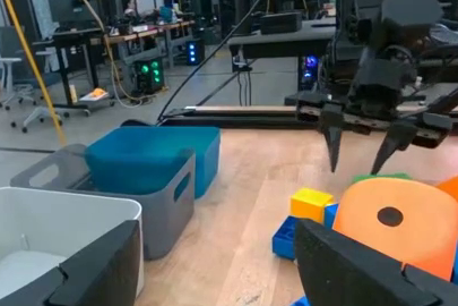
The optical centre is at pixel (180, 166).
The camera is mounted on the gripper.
### If the gripper had to move its fingertip point to the orange soft die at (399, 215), what x, y, z displacement in millimetres along the camera axes (x right, y down, z forward) would that be?
[150, 17, 156]

